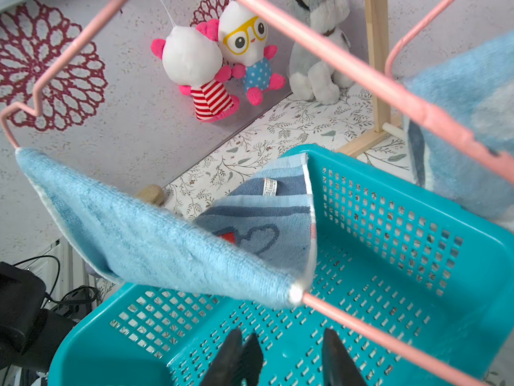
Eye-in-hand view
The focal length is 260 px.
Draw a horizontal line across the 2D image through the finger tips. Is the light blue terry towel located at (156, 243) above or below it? above
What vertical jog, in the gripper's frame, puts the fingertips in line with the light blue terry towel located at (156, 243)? down 23 millimetres
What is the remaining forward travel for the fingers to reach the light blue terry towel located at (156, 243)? roughly 90 millimetres
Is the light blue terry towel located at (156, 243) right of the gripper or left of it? left
